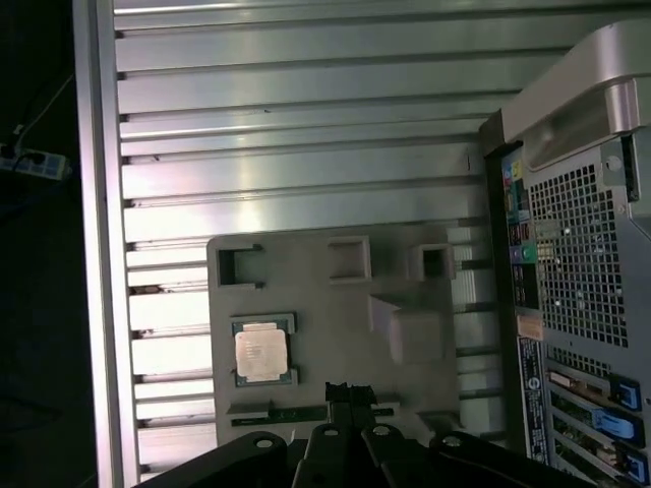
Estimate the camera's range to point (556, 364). 31.1 cm
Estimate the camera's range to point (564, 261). 28.2 cm
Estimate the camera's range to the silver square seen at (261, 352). 34.2 cm
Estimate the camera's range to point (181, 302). 36.2 cm
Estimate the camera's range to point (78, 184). 116.4 cm
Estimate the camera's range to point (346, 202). 37.0 cm
